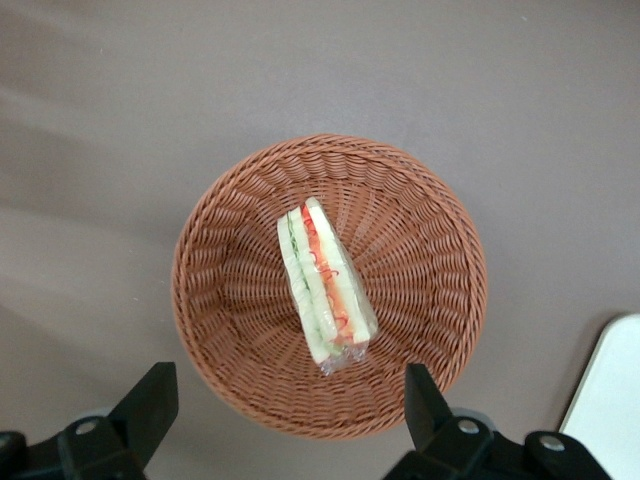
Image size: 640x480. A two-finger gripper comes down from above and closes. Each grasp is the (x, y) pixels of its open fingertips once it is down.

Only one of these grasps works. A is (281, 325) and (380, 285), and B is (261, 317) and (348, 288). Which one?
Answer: A

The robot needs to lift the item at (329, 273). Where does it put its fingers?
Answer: [[288, 325], [365, 274]]

